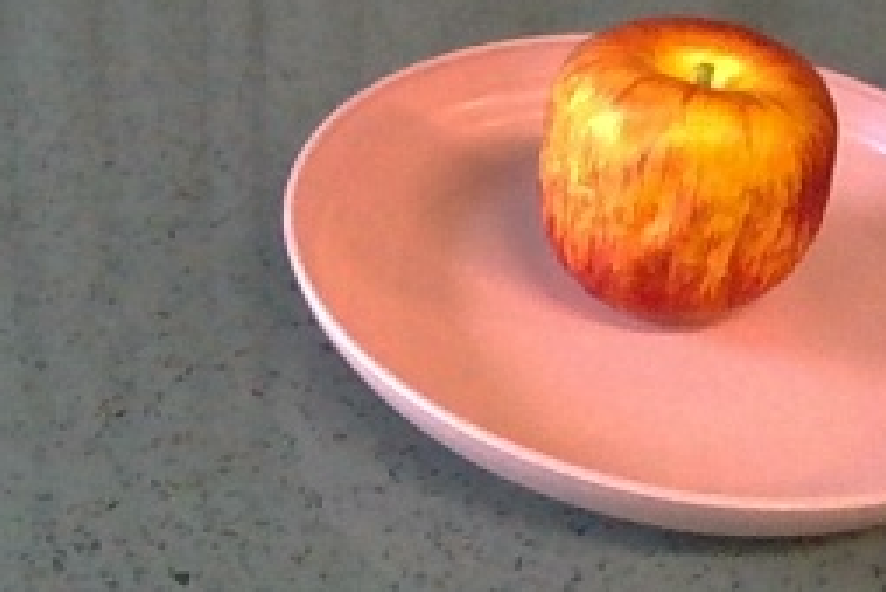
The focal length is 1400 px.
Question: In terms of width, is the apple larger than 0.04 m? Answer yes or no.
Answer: yes

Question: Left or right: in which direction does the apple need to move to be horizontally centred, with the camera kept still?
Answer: left

